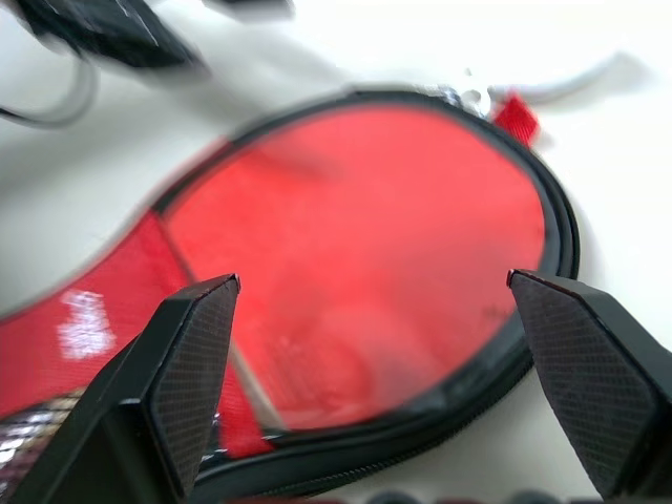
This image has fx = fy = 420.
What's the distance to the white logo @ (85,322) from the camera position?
182 millimetres.
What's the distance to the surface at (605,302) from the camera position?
74 millimetres.
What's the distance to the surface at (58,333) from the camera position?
181 millimetres.
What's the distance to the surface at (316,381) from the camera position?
145 millimetres.
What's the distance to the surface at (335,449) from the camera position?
130 millimetres.
